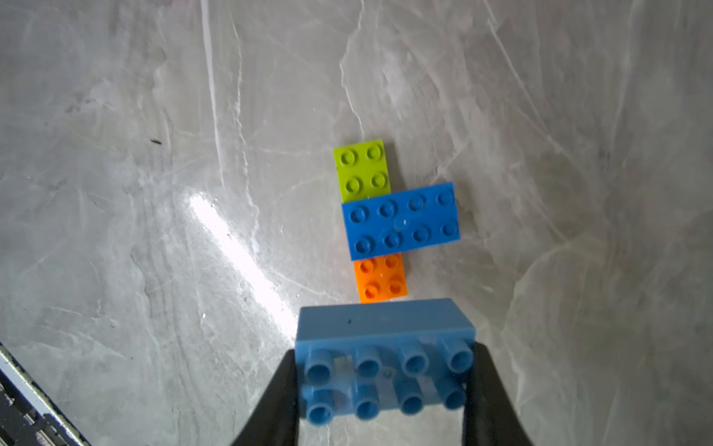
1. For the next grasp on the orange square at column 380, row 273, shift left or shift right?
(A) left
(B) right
(B)
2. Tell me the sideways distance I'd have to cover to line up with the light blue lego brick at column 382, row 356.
Right 9 millimetres
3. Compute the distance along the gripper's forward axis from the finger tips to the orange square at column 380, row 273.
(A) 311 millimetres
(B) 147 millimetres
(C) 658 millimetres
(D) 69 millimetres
(D)
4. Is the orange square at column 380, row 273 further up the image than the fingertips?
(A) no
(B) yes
(B)
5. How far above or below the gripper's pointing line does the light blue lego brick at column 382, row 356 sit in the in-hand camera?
Up 11 millimetres
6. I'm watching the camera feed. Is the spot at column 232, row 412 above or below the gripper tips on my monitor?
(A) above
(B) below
(B)
